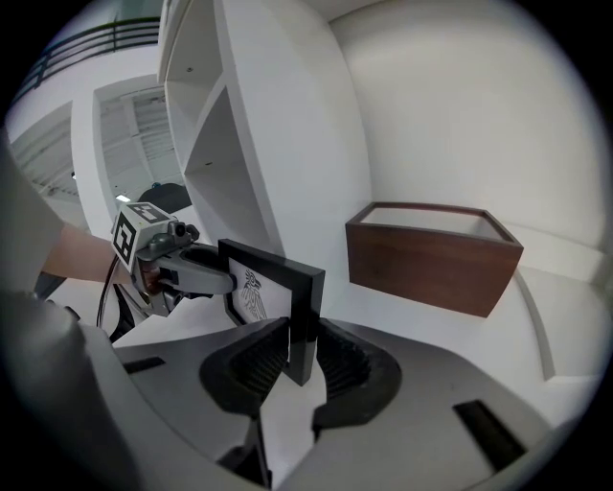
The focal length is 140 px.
Determine whether pixel <399, 221> is located at a distance greater than 4.5 inches from the camera. Reply YES or NO.
YES
Seen from the camera, which is farther off, pixel <211, 168> or pixel <211, 151>? Tell me briefly.
It's pixel <211, 168>.
How far are pixel <211, 168> and pixel <301, 364> from each other? [inches] Tell me briefly.
Best guess: 14.1 inches.
Would you say pixel <301, 364> or pixel <223, 219> is farther from the camera? Tell me briefly.
Pixel <223, 219> is farther.
